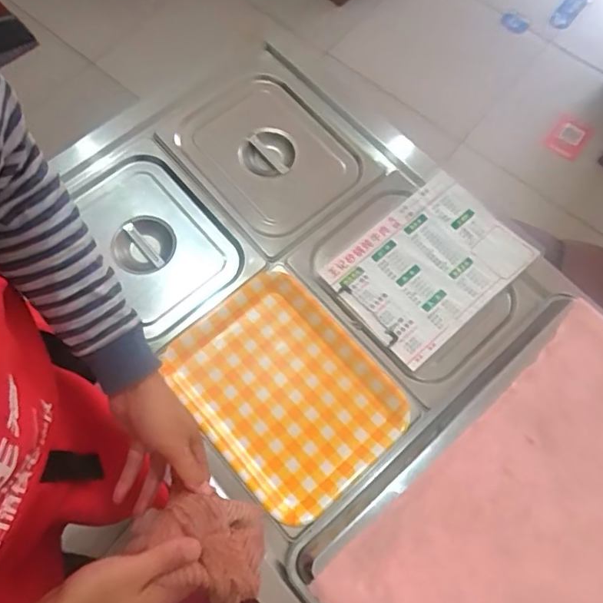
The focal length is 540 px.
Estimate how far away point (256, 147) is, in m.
0.95
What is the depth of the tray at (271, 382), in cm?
80.6
